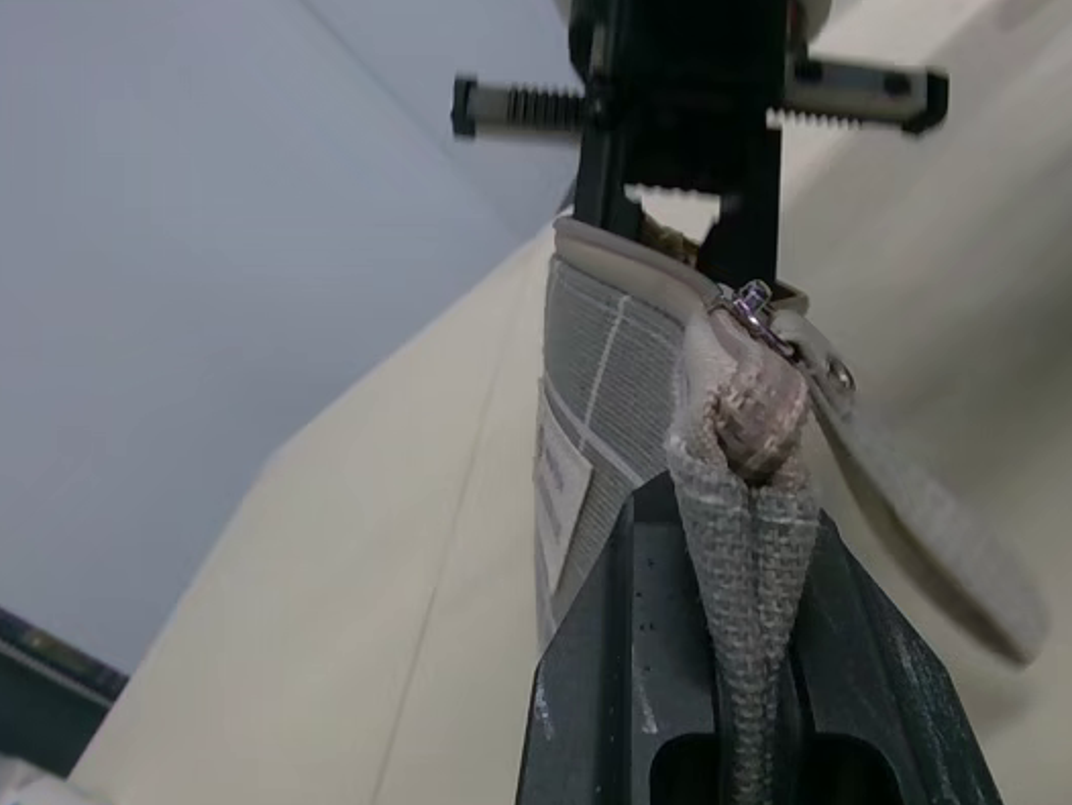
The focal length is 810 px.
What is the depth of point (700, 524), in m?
0.067
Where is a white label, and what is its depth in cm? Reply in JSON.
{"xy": [563, 473], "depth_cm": 15.8}
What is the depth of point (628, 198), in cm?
17.0
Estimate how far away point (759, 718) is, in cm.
6.1
